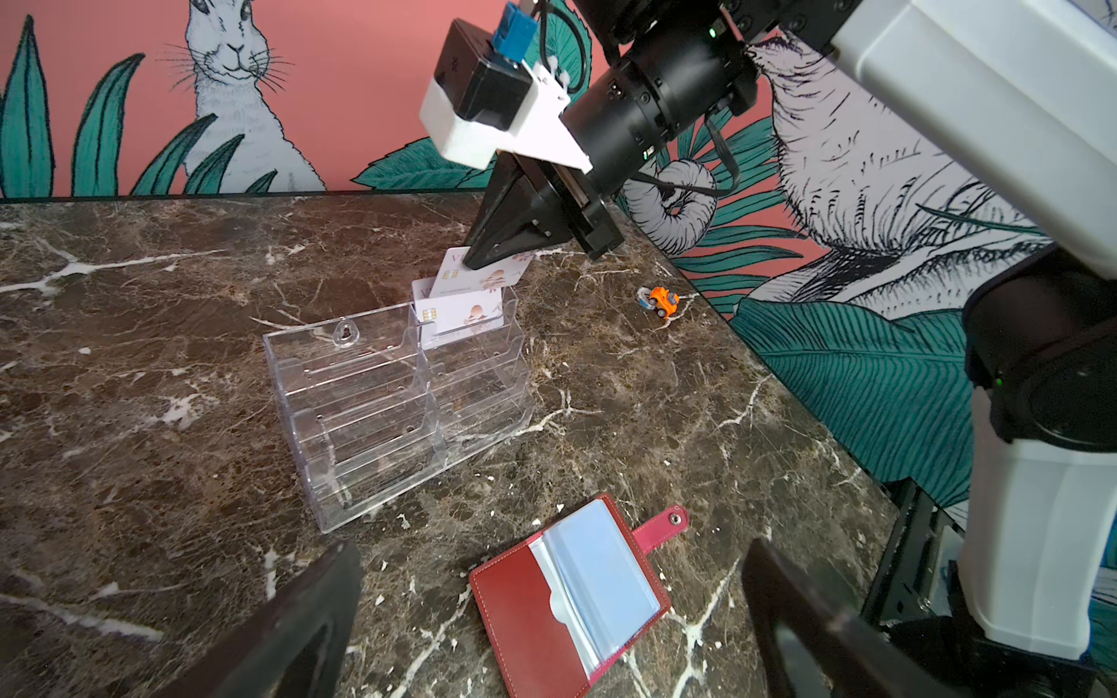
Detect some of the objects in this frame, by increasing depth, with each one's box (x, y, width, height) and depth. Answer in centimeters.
- red card holder: [470, 494, 218, 204], 28.2 cm
- orange toy car: [637, 287, 42, 31], 60.9 cm

